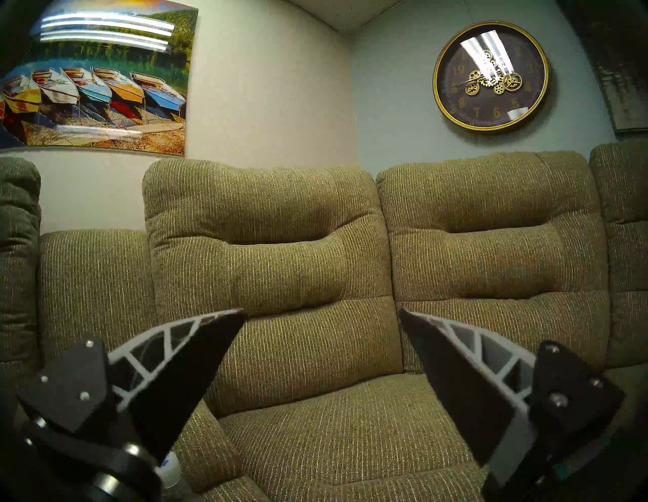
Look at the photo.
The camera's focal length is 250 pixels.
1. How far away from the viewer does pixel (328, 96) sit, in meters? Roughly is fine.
1.56
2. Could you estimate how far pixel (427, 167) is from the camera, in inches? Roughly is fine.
31
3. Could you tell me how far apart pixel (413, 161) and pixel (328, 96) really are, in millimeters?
712
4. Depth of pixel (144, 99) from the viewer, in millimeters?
854
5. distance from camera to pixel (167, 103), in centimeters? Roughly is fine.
92
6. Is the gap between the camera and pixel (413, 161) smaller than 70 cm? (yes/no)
no
